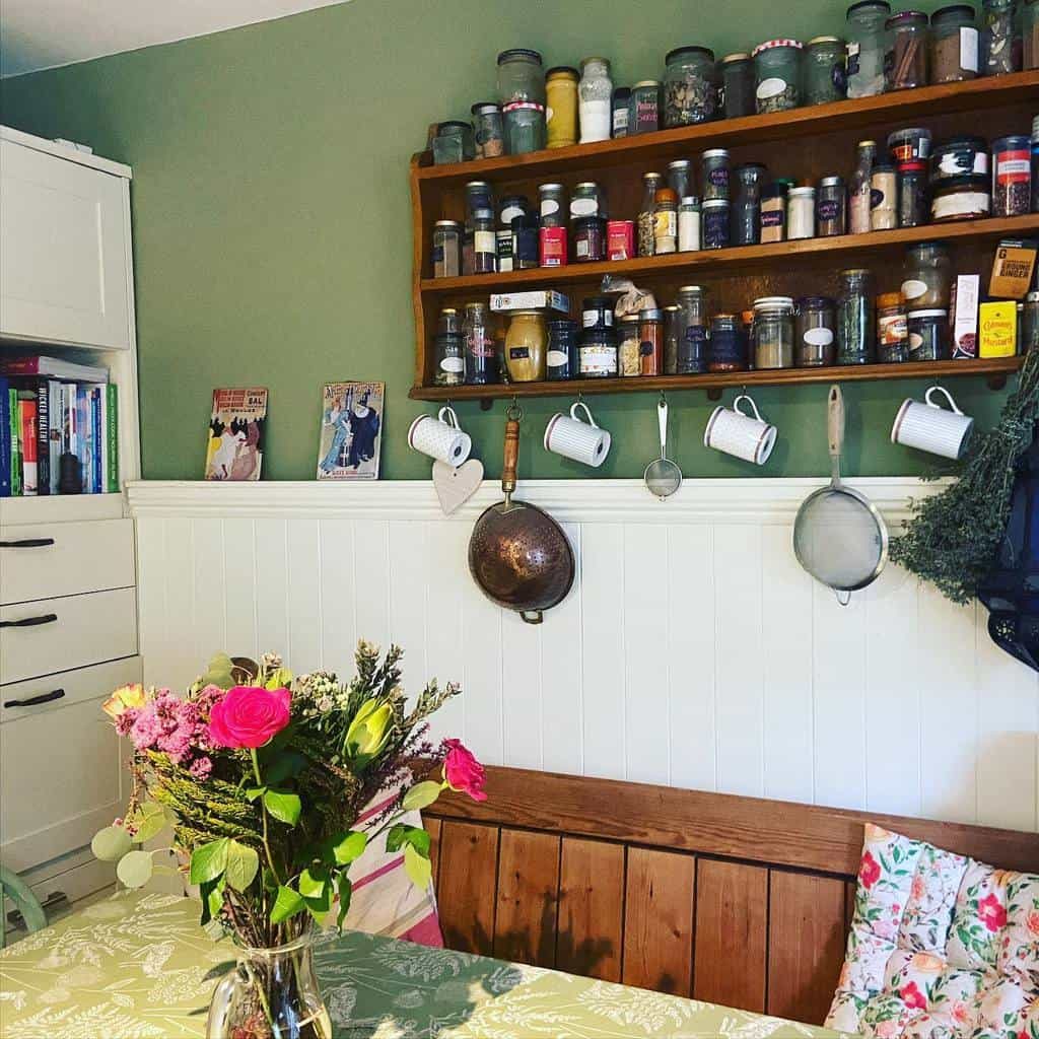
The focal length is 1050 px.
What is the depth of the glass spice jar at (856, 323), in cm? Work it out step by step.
Endpoints: (853, 269), (853, 365)
Real size: about 17.2 cm
Size in pixels = 365 - 269 = 96 px
Distance = focal length * real size / size in pixels = 1050 * 17.2 / 96 = 188.1 cm
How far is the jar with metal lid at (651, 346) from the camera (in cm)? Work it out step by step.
Endpoints: (651, 308), (650, 376)
Real size: about 13.0 cm
Size in pixels = sqrt((651 - 650)^2 + (376 - 308)^2) = 68 px
Distance = focal length * real size / size in pixels = 1050 * 13.0 / 68 = 200.7 cm
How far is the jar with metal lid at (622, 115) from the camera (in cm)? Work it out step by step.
Endpoints: (621, 86), (621, 137)
Real size: about 9.8 cm
Size in pixels = 137 - 86 = 51 px
Distance = focal length * real size / size in pixels = 1050 * 9.8 / 51 = 201.8 cm
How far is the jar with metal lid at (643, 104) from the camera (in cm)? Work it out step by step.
Endpoints: (645, 80), (644, 133)
Real size: about 9.9 cm
Size in pixels = sqrt((645 - 644)^2 + (133 - 80)^2) = 53 px
Distance = focal length * real size / size in pixels = 1050 * 9.9 / 53 = 196.1 cm
